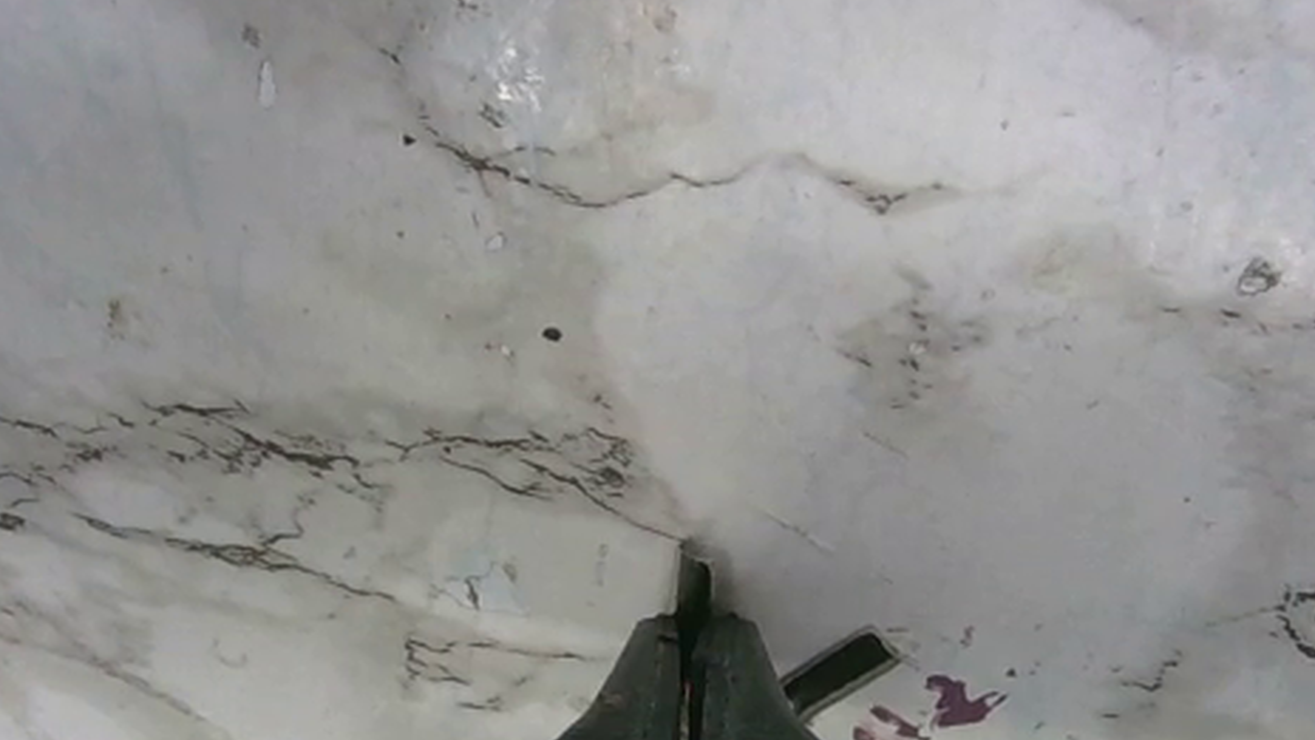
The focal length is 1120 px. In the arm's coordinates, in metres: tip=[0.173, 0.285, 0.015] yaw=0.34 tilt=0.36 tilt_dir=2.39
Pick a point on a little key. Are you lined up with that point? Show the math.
Little key: pixel (845, 667)
Spot straight below the gripper: (716, 630)
Error right in the image ≈ 0.019 m
Error up in the image ≈ -0.004 m
Image right, in the arm's axes = (cos(yaw), sin(yaw)) = (cos(0.34), sin(0.34)) = (0.943, 0.333)
Image up, in the arm's axes = (-sin(yaw), cos(yaw)) = (-0.333, 0.943)
Move = error right · image right + error up · image up = 0.019 · (0.943, 0.333) + (-0.004) · (-0.333, 0.943) = (0.019, 0.003) m
Goal = tip + move = (0.173, 0.285) + (0.019, 0.003) = (0.192, 0.288) m
Length of the move = √(0.019² + 0.003²) = 0.019 m
Lined up (within 0.02 m)? 0.019 < 0.02, so yes
